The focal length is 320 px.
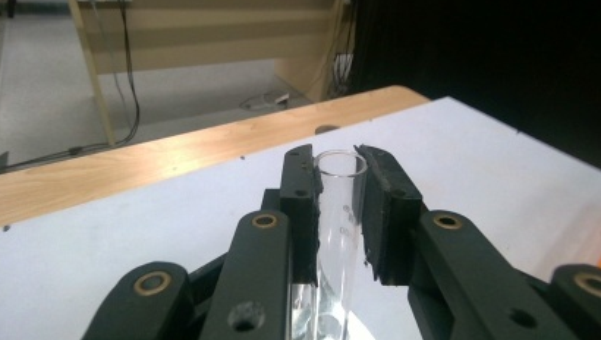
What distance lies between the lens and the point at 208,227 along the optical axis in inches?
10.43

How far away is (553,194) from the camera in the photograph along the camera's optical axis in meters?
0.356

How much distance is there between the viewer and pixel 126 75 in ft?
4.272

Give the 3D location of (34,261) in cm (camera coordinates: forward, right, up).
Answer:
(22.4, -18.7, -6.4)

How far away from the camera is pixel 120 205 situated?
10.77 inches

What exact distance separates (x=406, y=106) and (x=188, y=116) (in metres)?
1.375

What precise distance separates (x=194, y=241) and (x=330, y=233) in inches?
7.48

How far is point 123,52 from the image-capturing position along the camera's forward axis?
1.238 metres

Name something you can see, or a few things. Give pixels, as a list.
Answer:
- clear glass tube (337, 213)

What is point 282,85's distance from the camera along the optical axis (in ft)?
7.006

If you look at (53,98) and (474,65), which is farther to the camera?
(53,98)

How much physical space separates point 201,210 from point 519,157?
403 mm

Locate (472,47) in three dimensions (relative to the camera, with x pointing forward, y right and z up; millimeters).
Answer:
(1096, 601, 428)

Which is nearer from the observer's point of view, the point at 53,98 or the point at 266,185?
the point at 266,185

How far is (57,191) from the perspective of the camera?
303mm

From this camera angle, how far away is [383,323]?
0.216 metres

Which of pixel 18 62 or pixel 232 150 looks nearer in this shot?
pixel 232 150

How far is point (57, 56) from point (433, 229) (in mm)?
2833
